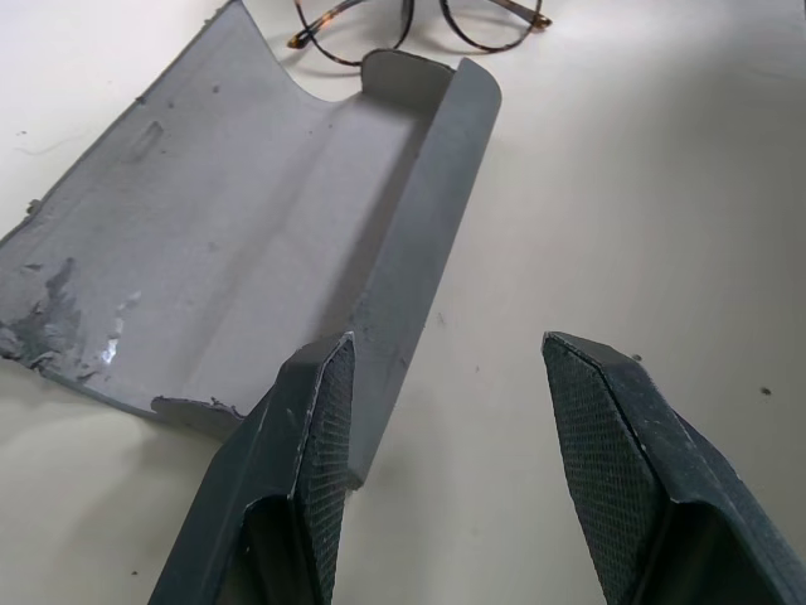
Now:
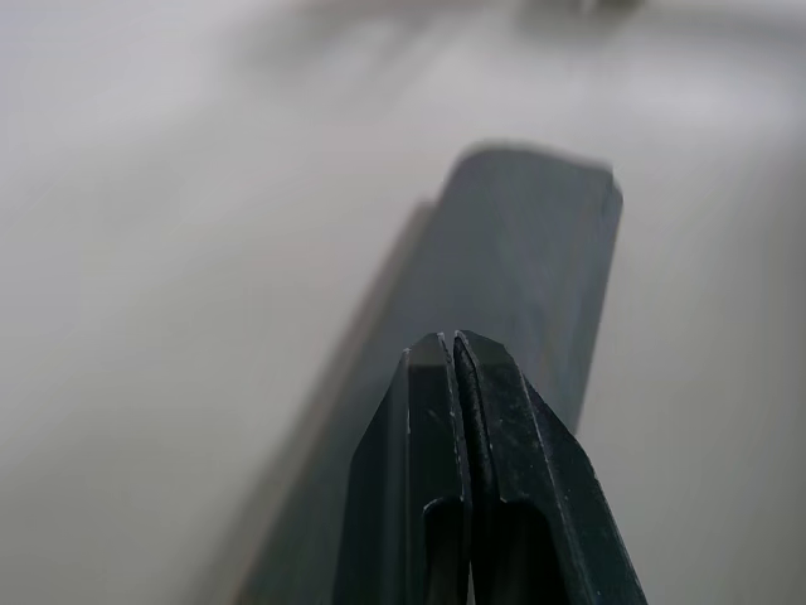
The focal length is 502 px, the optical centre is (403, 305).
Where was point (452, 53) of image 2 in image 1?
out of view
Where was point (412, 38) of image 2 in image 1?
out of view
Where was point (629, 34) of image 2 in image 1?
out of view
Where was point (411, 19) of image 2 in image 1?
out of view
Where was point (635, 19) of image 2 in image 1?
out of view
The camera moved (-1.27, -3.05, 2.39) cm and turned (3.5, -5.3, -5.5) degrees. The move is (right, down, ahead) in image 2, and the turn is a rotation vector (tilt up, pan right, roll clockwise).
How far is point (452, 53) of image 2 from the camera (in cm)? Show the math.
In image 1: out of view, so can't triangulate
Depth ≈ 25.6 cm
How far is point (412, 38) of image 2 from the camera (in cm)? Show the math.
In image 1: out of view, so can't triangulate
Depth ≈ 26.7 cm
